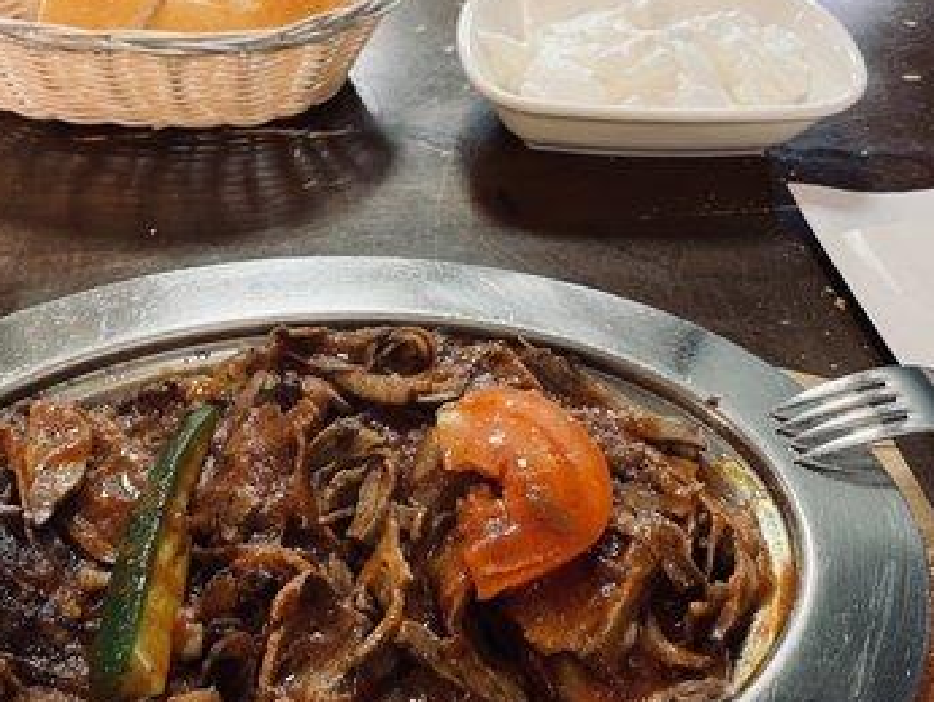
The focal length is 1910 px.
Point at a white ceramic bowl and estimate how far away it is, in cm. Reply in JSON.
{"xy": [657, 120], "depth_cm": 70.4}
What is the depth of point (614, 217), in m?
0.709
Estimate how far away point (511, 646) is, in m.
0.522
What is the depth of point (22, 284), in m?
0.674
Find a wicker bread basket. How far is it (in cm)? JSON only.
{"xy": [139, 68], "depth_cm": 71.0}
